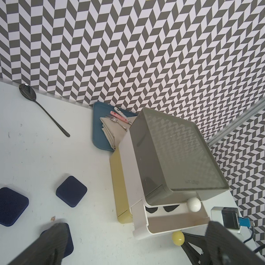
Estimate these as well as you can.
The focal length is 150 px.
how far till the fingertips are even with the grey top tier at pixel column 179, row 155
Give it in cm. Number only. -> 22.5
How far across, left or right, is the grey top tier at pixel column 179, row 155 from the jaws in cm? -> right by 11.4
